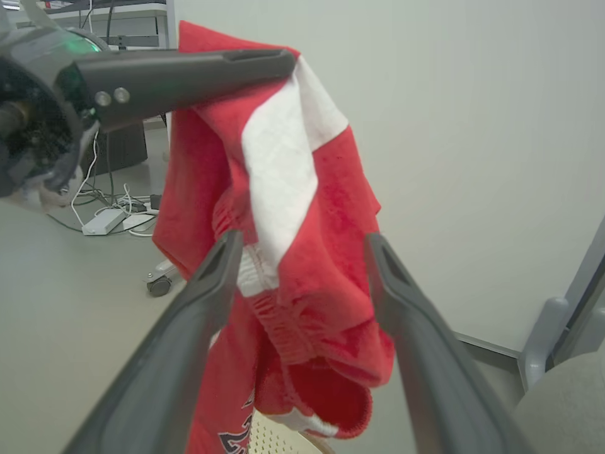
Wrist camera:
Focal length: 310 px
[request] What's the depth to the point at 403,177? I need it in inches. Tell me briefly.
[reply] Somewhere near 26 in.
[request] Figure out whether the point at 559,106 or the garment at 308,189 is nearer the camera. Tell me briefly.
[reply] Pretty sure it's the garment at 308,189.
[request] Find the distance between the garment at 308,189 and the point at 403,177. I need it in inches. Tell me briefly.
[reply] I get 23 in.
